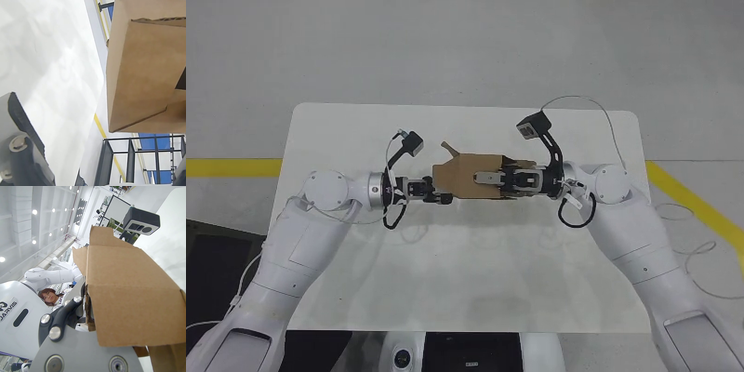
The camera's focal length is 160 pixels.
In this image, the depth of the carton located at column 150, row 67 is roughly 8.5 centimeters.
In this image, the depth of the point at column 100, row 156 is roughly 214.5 centimeters.
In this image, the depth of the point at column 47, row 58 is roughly 33.4 centimeters.
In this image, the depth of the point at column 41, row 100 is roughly 30.5 centimeters.
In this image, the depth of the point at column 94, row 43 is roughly 62.7 centimeters.
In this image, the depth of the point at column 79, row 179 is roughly 85.9 centimeters.
